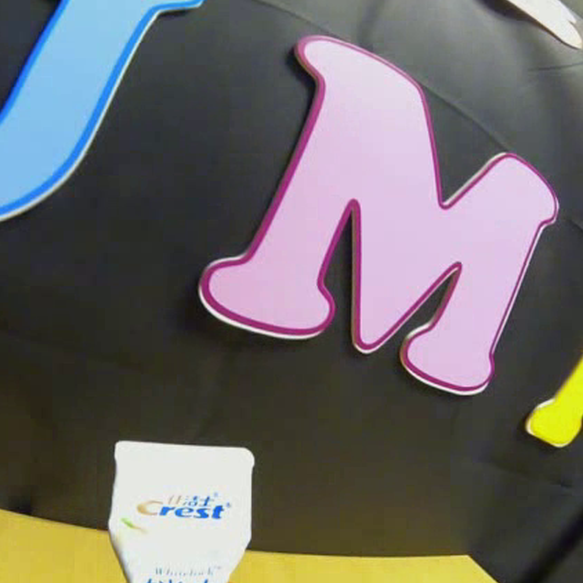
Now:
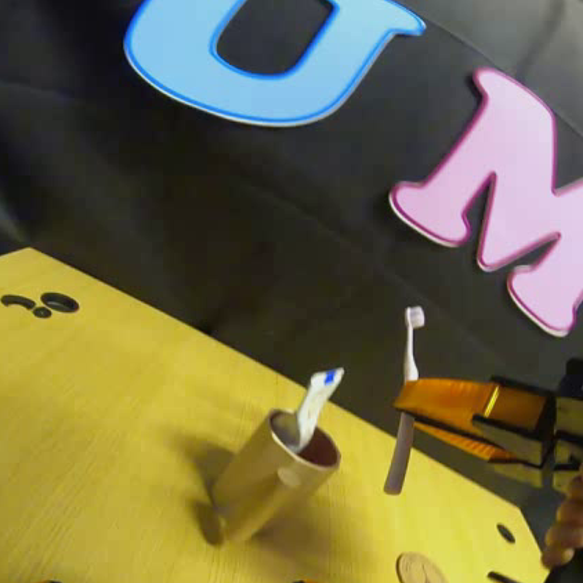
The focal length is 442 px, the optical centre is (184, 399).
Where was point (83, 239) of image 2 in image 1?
out of view
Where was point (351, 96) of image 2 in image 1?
[100, 132]
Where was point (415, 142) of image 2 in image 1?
[223, 188]
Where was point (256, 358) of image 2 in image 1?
[99, 531]
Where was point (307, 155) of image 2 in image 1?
[57, 263]
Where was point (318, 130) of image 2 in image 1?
[62, 213]
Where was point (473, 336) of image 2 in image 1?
[368, 433]
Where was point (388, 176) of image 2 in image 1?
[192, 258]
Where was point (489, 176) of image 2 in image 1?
[348, 208]
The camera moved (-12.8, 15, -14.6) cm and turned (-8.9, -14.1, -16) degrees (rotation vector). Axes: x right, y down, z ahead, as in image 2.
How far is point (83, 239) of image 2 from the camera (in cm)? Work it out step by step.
Same point in image 1: out of view, so can't triangulate
Depth ≈ 61.0 cm
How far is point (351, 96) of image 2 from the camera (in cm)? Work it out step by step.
Same point in image 1: (100, 132)
Lens distortion: too large to triangulate
Depth ≈ 37.3 cm
